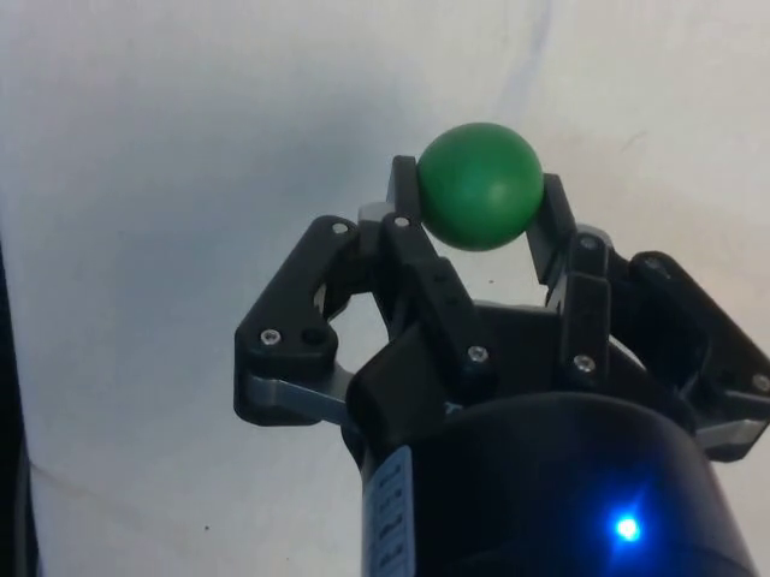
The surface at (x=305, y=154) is 0.000 m above the work surface.
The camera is 0.329 m above the work surface.
